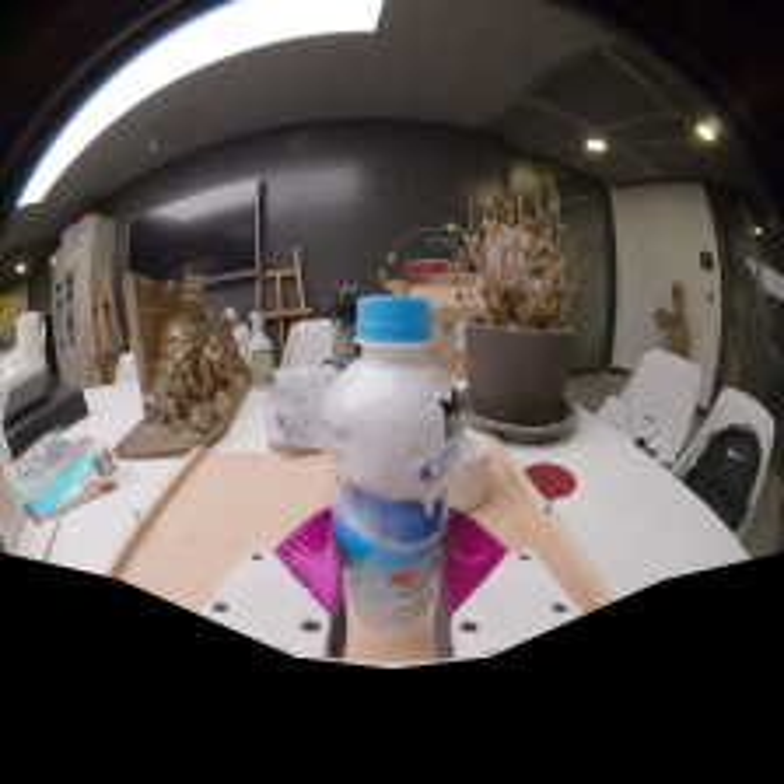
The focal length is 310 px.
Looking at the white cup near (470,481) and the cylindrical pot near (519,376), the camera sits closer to the white cup.
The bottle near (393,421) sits 4 inches from the camera.
